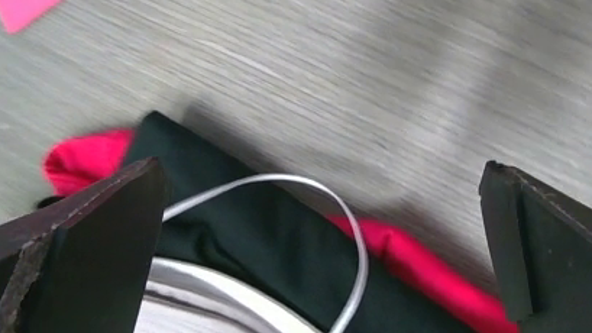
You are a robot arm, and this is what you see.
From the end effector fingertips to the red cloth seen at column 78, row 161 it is twenty-one centimetres.
